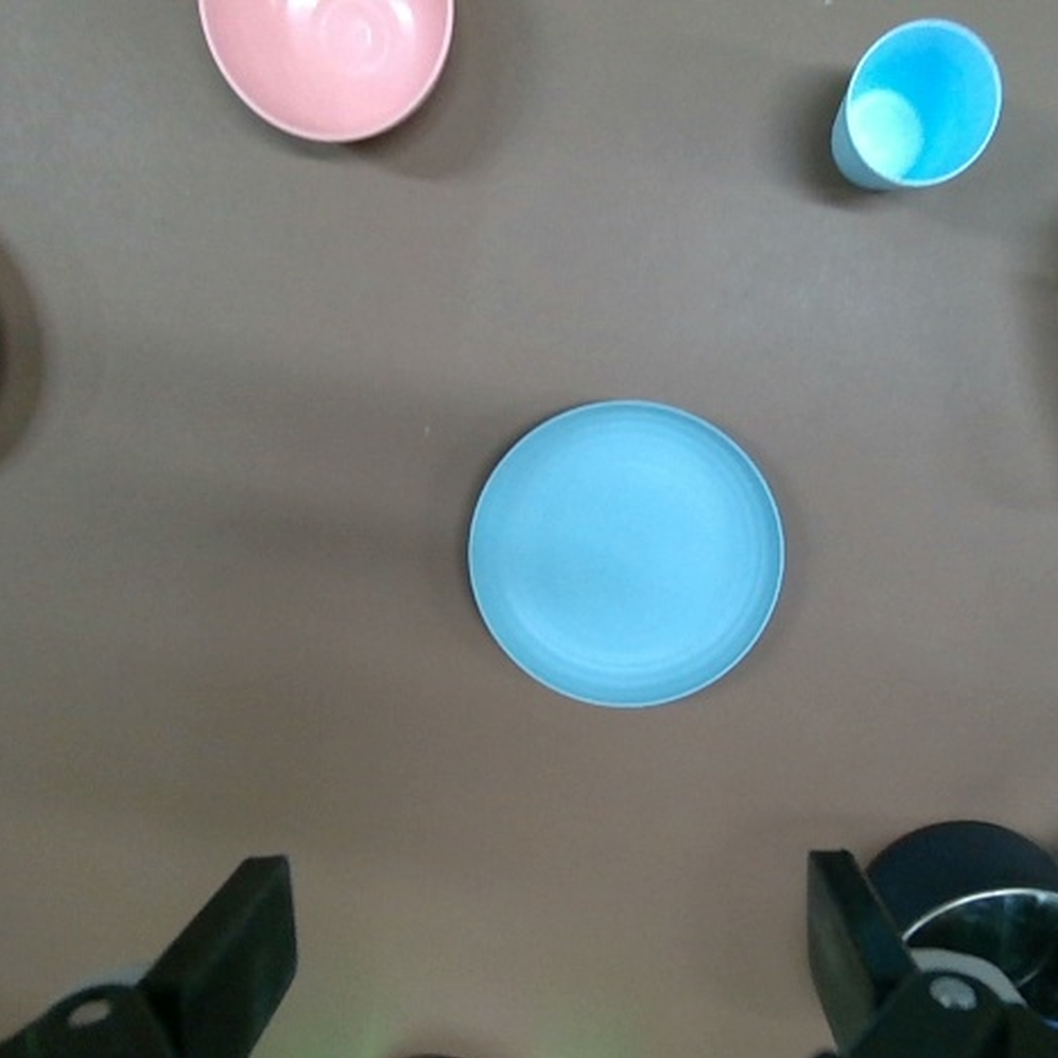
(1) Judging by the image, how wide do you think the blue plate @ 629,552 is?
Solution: 19.9 cm.
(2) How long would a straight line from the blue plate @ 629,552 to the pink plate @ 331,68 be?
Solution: 34.1 cm.
